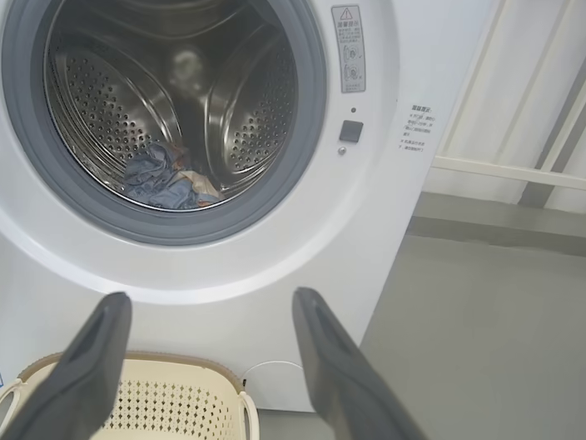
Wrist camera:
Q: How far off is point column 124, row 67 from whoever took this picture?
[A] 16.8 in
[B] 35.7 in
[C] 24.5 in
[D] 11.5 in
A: [C] 24.5 in
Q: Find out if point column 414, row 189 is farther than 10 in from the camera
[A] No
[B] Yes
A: [B] Yes
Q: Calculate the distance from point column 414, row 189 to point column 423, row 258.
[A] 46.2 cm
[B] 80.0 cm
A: [B] 80.0 cm
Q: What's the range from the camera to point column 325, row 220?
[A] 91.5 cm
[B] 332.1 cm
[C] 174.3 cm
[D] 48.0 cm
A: [D] 48.0 cm
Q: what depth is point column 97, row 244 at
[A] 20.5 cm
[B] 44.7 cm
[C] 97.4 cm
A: [B] 44.7 cm
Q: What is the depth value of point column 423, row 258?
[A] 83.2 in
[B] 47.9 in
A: [B] 47.9 in
